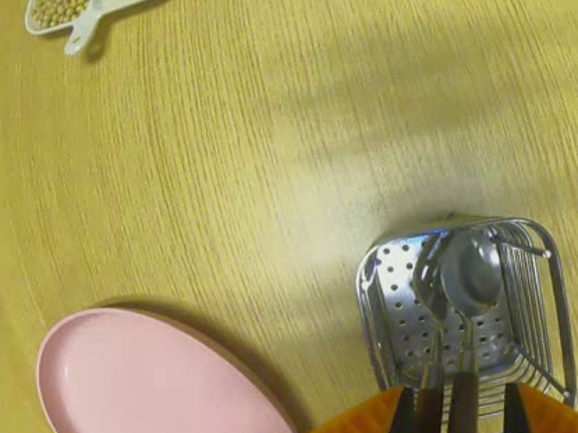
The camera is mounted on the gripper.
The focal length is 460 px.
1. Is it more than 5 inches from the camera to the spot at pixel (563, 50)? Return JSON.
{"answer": true}
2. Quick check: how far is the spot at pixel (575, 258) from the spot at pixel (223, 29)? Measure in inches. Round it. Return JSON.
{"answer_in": 11}
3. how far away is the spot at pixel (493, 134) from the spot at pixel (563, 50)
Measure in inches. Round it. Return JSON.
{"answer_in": 3}
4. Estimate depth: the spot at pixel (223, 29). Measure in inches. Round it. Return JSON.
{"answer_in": 11}
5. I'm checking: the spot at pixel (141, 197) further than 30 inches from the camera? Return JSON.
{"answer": false}
